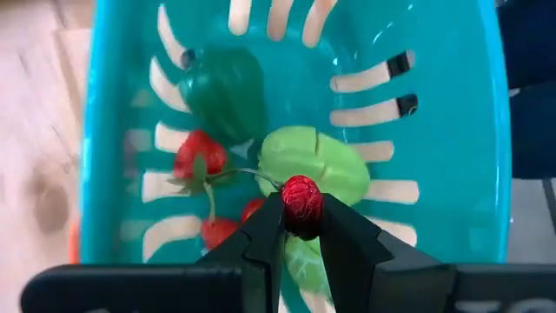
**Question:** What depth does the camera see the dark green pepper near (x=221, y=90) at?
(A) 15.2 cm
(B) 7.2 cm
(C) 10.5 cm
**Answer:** (A)

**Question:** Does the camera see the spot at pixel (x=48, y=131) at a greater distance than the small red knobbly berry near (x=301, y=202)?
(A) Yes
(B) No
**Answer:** (A)

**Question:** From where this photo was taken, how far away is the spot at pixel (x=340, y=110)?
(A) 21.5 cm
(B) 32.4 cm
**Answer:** (A)

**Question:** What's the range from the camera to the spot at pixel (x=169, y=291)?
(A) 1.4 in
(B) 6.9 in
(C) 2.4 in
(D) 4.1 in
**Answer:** (A)

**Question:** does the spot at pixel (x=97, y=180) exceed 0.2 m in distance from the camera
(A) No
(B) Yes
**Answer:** (A)

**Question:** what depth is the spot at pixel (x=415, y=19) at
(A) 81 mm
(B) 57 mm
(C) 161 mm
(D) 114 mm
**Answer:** (C)

